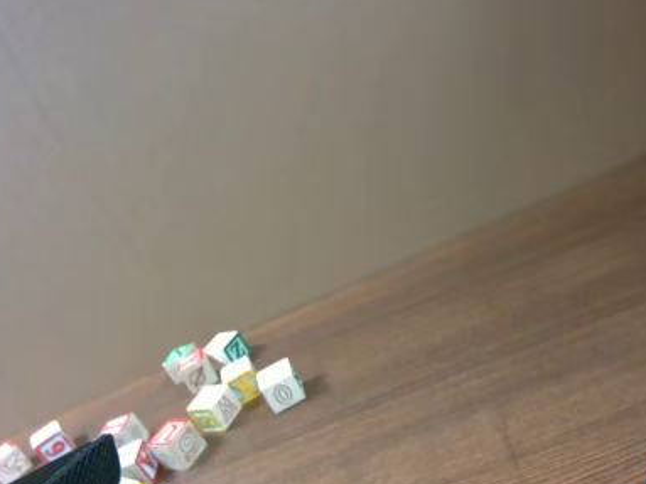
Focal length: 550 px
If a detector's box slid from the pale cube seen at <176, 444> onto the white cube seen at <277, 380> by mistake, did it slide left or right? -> right
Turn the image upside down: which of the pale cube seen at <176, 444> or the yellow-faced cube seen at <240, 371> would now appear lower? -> the yellow-faced cube
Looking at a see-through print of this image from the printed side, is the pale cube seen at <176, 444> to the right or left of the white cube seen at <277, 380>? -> left
